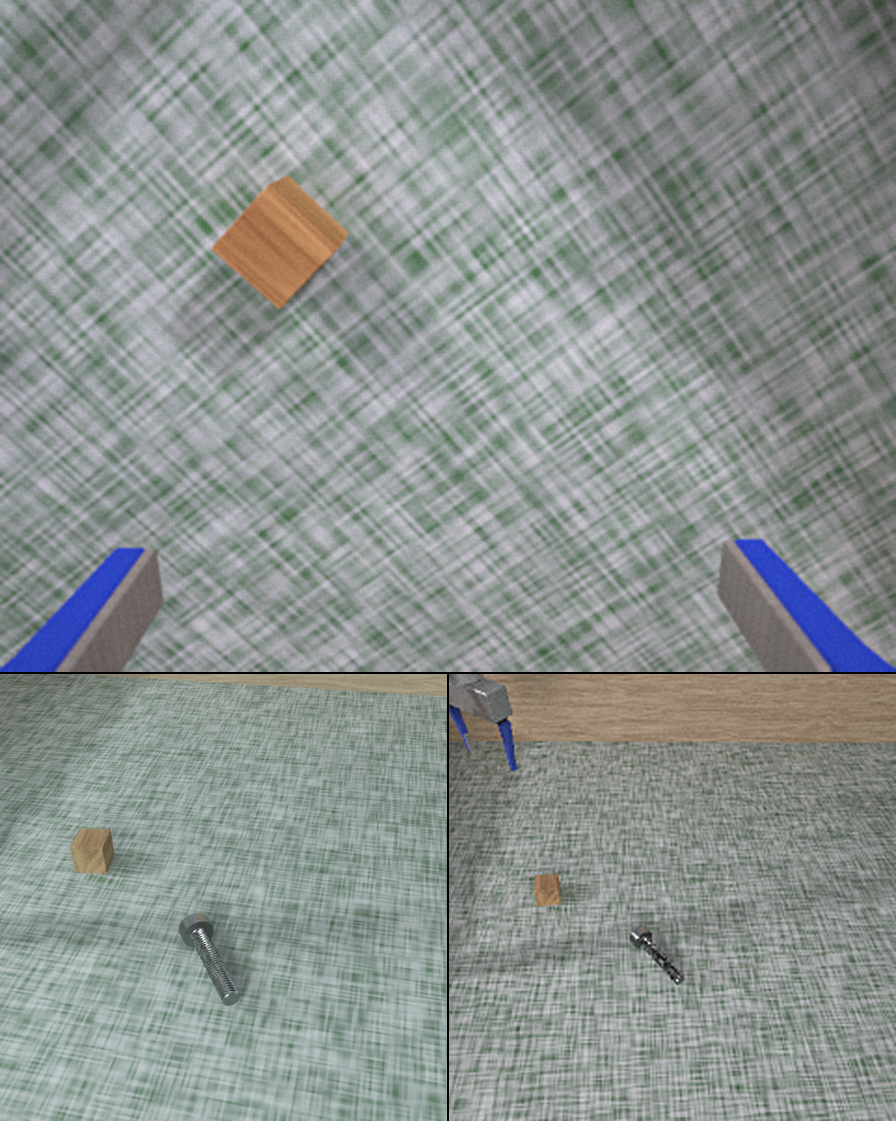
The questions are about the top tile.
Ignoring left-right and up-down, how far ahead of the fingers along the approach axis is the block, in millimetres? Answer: ~221 millimeters
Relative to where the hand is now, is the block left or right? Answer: Left
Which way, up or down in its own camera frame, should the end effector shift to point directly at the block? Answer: Up
